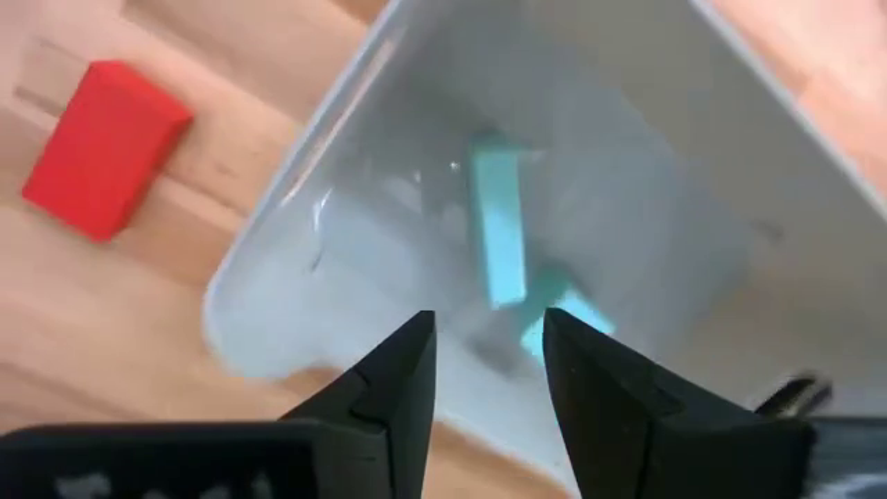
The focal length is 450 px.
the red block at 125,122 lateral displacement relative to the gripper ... left by 12.4 cm
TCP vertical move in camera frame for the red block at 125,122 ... up
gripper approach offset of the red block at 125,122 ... 6.4 cm
